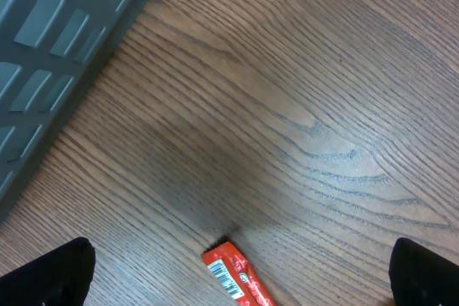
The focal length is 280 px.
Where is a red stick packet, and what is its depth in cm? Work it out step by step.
Position in the image: (226, 262)
Endpoints: (227, 291), (253, 270)
Span in pixels = √((253 - 227)² + (291 - 270)²) = 33 px
Physical span ≈ 2.6 cm
Distance from the camera = focal length × physical span / span in pixels = 280 × 2.6 / 33 = 22.1 cm
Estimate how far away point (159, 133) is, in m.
0.22
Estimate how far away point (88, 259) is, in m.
0.10
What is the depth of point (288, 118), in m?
0.22
